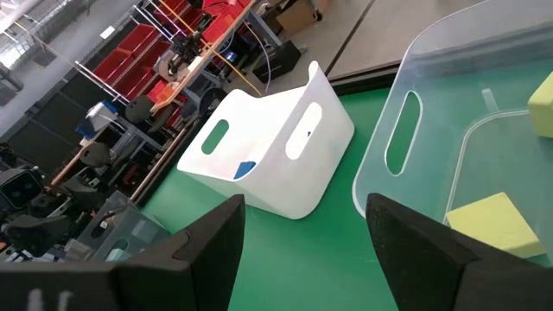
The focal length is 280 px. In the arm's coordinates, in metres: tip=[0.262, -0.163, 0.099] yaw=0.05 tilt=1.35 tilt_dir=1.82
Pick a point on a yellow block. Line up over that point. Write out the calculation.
Yellow block: pixel (489, 222)
Spot straight below the gripper: (419, 300)
Offset right in the picture ≈ 0.053 m
Offset up in the picture ≈ 0.013 m
Picture right, in the arm's axes = (cos(yaw), sin(yaw)) = (cos(0.05), sin(0.05)) = (0.999, 0.050)
Picture up, in the arm's axes = (-sin(yaw), cos(yaw)) = (-0.050, 0.999)
Move = offset right × picture right + offset up × picture up = 0.053 × (0.999, 0.050) + 0.013 × (-0.050, 0.999) = (0.052, 0.016) m
Goal = tip + move = (0.262, -0.163) + (0.052, 0.016) = (0.314, -0.147) m
Distance to move = √(0.052² + 0.016²) = 0.054 m
Already lined up (within 0.02 m)? 0.054 ≥ 0.02, so no
